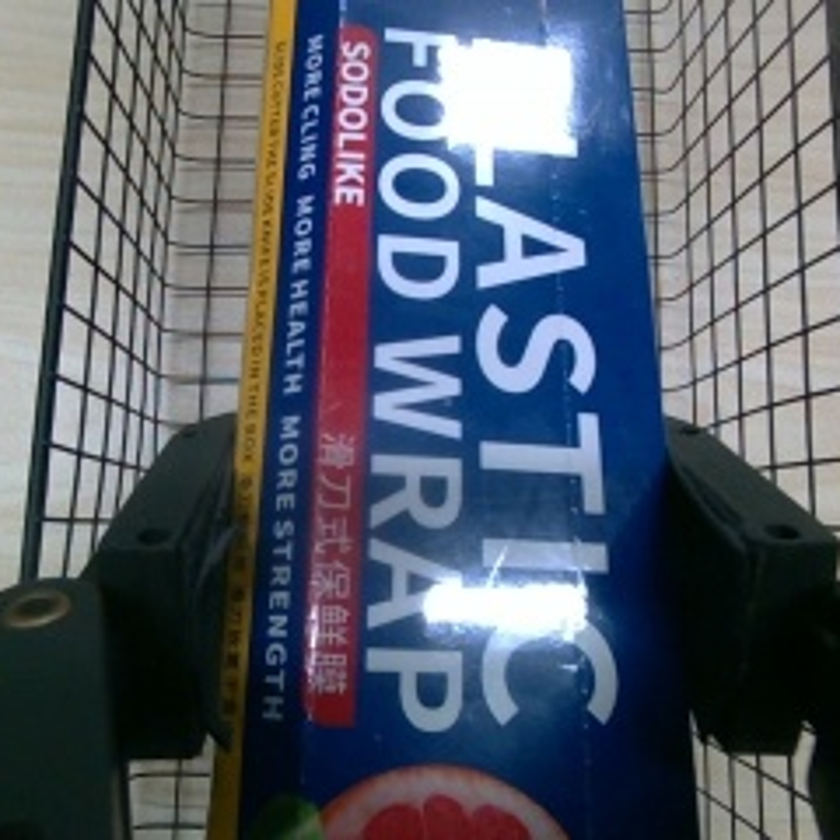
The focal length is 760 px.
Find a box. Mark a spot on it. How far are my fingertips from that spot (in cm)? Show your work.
Where the fingertips would meet: at (425, 470), depth ≈ 11.4 cm
Box: at (456, 701), depth ≈ 7.5 cm
Ahead = object depth - fingertip depth = 7.5 - 11.4 = -3.9 cm
Right of the fingertips ≈ 0.0 cm
Down from the fingertips ≈ 2.0 cm
Distance = √(ahead² + right² + down²) = √((-3.9)² + 0.0² + 2.0²) = 4.4 cm
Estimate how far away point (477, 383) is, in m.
0.086
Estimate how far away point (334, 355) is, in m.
0.085
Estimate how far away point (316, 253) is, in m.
0.088
